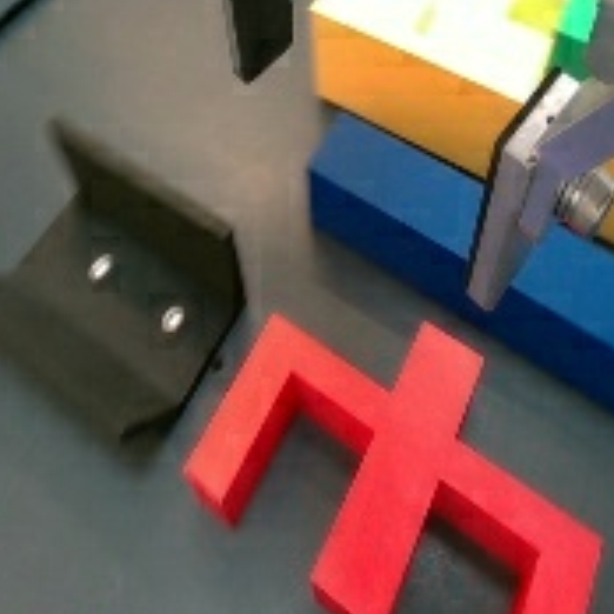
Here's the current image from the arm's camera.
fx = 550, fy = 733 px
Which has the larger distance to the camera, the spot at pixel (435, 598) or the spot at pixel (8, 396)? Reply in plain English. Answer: Given the spot at pixel (435, 598) and the spot at pixel (8, 396), the farther one from the lens is the spot at pixel (8, 396).
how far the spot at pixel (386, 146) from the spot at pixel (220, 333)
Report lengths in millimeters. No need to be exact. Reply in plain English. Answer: As the crow flies, the spot at pixel (386, 146) to the spot at pixel (220, 333) is 115 mm.
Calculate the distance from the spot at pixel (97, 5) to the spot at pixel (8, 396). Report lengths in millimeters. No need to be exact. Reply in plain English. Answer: The straight-line distance between the spot at pixel (97, 5) and the spot at pixel (8, 396) is 242 mm.
